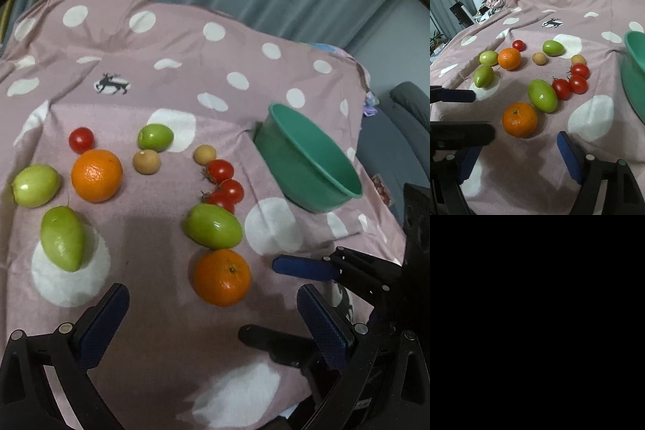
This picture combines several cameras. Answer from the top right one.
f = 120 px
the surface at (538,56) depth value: 21.4 cm
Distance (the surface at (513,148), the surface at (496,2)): 84.9 cm
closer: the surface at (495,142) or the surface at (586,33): the surface at (495,142)
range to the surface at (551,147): 14.1 cm
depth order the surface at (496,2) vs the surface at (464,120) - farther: the surface at (496,2)
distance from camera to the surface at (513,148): 14.7 cm
